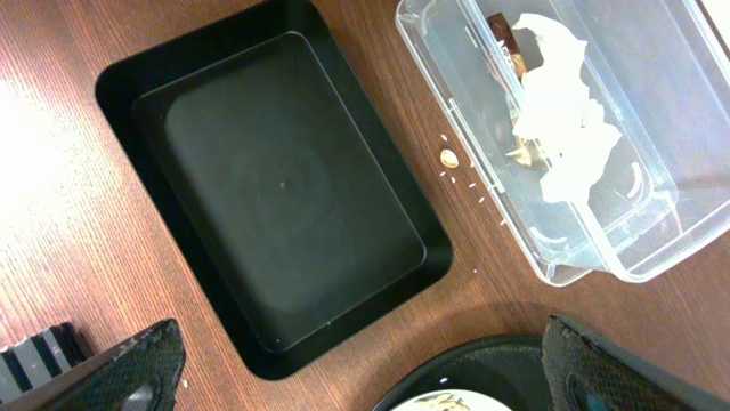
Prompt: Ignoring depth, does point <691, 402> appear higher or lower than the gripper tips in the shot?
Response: lower

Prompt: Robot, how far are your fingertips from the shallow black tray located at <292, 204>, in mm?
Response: 245mm

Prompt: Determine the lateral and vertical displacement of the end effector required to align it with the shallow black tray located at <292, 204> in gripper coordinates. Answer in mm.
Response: left: 65mm and down: 72mm

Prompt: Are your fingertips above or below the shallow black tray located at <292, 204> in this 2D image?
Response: below

